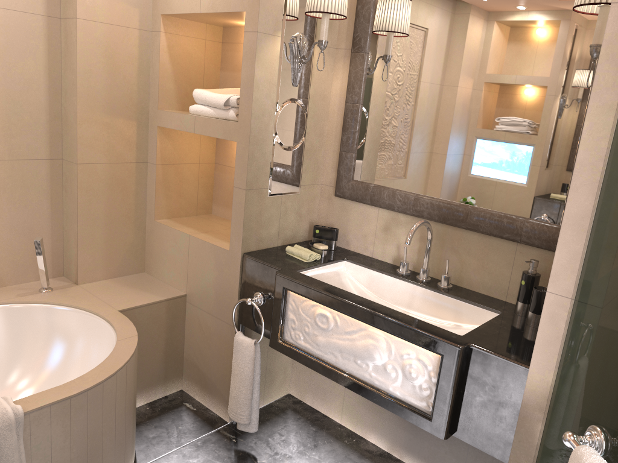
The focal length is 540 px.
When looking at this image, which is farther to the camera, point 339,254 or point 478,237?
point 339,254

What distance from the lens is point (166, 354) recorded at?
8.74ft

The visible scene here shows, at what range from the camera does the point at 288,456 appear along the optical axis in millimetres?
2365

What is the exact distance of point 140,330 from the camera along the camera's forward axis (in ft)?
8.25

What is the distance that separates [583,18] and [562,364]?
64.8 inches

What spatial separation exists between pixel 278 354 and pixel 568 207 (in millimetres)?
1818

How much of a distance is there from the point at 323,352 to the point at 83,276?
1.33 m

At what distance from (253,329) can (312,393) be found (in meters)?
0.62

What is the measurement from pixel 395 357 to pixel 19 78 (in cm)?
199

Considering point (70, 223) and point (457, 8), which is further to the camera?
point (70, 223)

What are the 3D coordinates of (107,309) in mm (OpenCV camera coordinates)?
(-900, 350, 2394)

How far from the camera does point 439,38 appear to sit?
2.13 m

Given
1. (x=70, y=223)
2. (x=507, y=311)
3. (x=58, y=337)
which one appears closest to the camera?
(x=507, y=311)

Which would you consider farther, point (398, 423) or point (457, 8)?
point (398, 423)

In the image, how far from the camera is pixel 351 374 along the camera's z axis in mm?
1982

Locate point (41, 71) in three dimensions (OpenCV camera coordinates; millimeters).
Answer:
(-1209, -724, 2418)

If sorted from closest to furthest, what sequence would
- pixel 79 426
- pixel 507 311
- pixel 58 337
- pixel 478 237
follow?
1. pixel 79 426
2. pixel 507 311
3. pixel 478 237
4. pixel 58 337

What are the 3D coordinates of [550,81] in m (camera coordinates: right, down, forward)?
(0.84, -0.53, 1.87)

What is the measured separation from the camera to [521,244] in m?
2.03

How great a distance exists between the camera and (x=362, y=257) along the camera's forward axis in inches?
97.2

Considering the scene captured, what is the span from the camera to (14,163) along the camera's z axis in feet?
7.96

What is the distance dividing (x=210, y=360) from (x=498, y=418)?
143 centimetres

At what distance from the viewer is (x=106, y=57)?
2.47 meters
